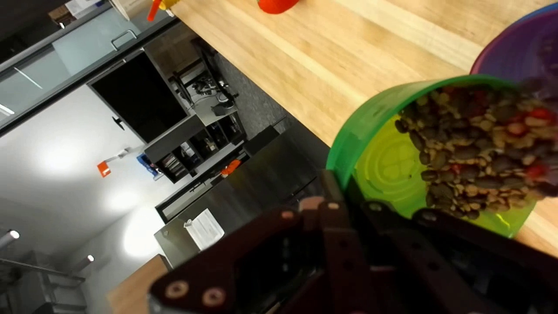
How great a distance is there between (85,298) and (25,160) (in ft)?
7.775

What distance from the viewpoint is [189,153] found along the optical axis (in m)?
5.136

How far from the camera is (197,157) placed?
5217 mm

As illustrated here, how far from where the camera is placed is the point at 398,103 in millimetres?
141

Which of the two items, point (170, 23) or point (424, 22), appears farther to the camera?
point (170, 23)

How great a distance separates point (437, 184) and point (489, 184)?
31 millimetres

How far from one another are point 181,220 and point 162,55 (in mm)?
2532

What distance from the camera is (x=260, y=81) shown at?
0.672 metres

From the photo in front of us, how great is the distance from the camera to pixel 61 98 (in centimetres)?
345.0

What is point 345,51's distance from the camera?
367 millimetres

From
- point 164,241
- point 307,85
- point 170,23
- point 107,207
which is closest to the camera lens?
point 307,85

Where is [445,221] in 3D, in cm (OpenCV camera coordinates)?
(6.0, 2.3, 11.5)

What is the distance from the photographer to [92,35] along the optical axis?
3.621 m

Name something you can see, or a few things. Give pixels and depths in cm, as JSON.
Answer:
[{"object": "lime-green bowl", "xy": [388, 157], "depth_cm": 19.2}, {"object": "purple bowl", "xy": [509, 48], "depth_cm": 17.5}]

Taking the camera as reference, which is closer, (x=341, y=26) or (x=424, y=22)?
(x=424, y=22)

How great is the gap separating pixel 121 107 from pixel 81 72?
558 millimetres

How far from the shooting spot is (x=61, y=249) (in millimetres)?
5029

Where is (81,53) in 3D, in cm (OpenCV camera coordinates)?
(-220.5, -115.2, 355.2)
